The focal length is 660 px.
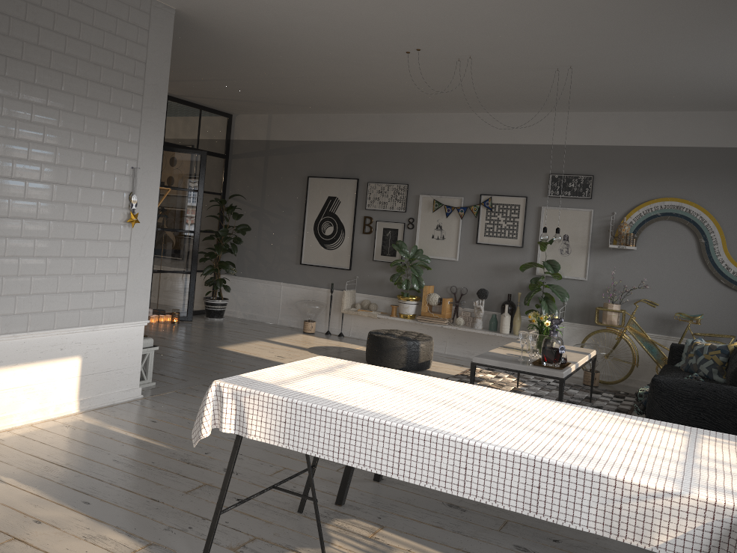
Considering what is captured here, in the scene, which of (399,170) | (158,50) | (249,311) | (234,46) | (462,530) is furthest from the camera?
(249,311)

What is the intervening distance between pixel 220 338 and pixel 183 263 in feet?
4.85

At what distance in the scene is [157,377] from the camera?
19.2 ft

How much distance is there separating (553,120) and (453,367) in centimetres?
308

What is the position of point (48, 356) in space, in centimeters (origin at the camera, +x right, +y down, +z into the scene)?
(-211, 53, 443)

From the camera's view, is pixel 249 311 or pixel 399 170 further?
pixel 249 311

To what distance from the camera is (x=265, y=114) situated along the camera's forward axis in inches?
375

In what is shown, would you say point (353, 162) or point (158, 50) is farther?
point (353, 162)

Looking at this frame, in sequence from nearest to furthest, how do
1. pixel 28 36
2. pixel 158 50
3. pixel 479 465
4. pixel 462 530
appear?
pixel 479 465, pixel 462 530, pixel 28 36, pixel 158 50

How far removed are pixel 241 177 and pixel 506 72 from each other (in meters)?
4.96

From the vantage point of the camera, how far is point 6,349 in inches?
164

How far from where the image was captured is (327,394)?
259cm

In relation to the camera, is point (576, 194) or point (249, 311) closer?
point (576, 194)

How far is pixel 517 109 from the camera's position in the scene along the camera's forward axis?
7.62m

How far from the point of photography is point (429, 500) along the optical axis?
368 centimetres

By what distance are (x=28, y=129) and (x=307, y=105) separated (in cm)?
487

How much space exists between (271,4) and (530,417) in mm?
3537

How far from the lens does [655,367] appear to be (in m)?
7.16

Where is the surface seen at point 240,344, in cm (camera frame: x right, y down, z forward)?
(-147, 78, 770)

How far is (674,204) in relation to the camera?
6.99 metres

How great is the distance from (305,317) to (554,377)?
4452mm

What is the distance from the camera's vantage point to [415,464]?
2238mm

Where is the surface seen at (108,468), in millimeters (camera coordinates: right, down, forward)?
(-1425, 1052, 3725)
